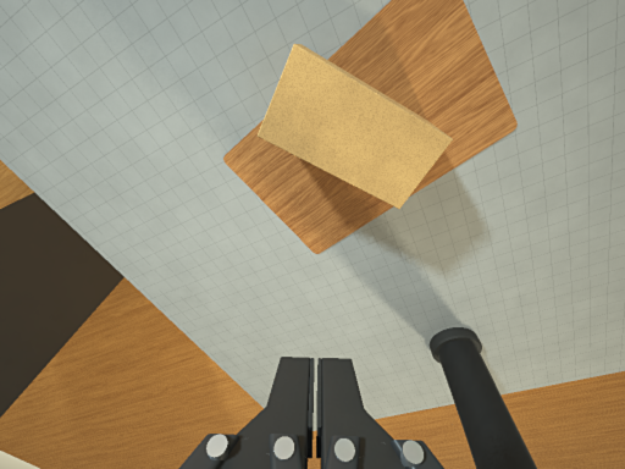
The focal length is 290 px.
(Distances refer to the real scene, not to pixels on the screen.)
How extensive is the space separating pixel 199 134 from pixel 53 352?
0.994 meters

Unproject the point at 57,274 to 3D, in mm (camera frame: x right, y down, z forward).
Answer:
(-876, 136, 1012)

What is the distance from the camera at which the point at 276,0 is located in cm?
29.9

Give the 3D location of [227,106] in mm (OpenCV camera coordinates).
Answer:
(-103, -154, 356)

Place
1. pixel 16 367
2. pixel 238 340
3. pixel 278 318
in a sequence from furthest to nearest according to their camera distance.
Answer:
pixel 16 367
pixel 238 340
pixel 278 318

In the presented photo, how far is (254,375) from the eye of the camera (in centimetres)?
65.5

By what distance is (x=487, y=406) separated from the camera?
427mm

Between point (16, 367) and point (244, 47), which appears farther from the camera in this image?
point (16, 367)

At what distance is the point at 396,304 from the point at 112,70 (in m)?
0.523

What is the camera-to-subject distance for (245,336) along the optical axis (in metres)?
0.584

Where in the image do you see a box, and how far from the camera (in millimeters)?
(350, 128), 278 millimeters

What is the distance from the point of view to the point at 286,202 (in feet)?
1.377

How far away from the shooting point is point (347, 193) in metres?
0.409

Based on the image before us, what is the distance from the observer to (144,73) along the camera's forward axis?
1.116 ft

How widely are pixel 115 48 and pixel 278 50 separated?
18.3 cm

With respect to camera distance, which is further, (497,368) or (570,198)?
(497,368)

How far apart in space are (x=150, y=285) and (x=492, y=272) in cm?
57.8

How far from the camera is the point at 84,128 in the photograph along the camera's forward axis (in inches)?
14.84
